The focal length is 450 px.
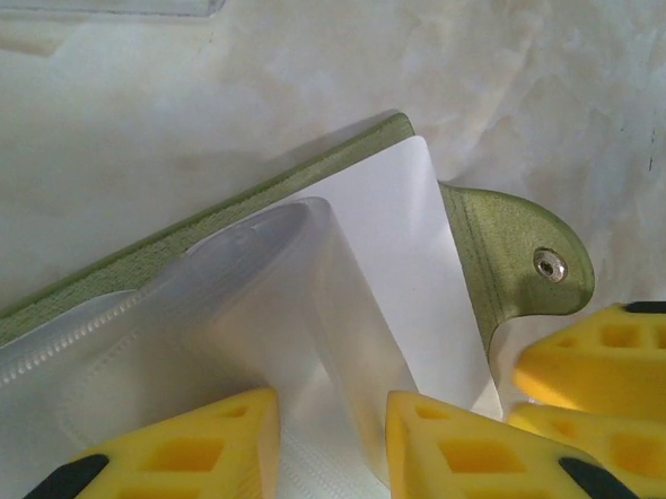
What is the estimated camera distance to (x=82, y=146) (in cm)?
8.2

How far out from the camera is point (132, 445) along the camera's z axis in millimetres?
66

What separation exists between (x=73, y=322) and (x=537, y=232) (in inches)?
4.53

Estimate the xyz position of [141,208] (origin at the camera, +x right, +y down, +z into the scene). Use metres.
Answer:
(-0.038, -0.008, 0.089)

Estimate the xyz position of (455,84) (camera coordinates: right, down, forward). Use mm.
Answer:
(38, -51, 136)

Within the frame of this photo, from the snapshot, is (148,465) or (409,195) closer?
(148,465)

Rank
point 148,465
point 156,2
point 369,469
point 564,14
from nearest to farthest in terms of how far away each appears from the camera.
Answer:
point 148,465 → point 156,2 → point 369,469 → point 564,14

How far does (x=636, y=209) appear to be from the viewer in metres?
0.209

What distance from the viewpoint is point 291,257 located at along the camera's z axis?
101 mm

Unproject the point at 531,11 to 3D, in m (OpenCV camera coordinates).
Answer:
(0.069, -0.083, 0.155)

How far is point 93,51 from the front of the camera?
0.269 ft

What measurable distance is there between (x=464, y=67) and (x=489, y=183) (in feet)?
0.124

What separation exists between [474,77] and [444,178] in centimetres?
3.5

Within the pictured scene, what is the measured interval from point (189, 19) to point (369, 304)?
7.6 centimetres

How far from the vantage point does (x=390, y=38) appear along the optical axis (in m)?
0.121

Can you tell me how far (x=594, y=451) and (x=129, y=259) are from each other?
11.1cm

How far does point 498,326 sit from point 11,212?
0.429 feet

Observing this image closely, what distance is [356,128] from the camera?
0.117 m

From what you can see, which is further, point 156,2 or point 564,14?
point 564,14

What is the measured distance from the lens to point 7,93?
7.5 centimetres

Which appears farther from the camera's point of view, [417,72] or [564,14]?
[564,14]

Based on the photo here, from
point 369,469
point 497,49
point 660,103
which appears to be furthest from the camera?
point 660,103

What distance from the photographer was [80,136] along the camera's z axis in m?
0.082
